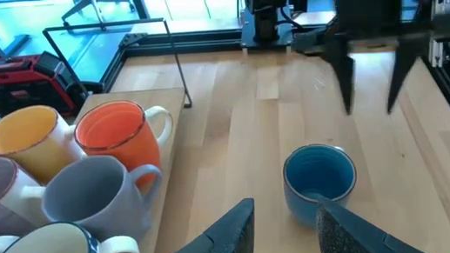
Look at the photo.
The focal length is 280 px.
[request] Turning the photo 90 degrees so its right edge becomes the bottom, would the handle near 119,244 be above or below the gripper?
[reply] Above.
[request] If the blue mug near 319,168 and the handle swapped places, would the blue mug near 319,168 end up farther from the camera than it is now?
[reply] No.
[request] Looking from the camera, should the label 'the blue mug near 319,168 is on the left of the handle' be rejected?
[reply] Yes.
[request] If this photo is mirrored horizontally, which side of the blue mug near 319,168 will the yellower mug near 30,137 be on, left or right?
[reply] Right.
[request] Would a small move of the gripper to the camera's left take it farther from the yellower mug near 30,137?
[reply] No.
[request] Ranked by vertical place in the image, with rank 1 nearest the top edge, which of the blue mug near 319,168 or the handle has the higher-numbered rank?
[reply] The handle.
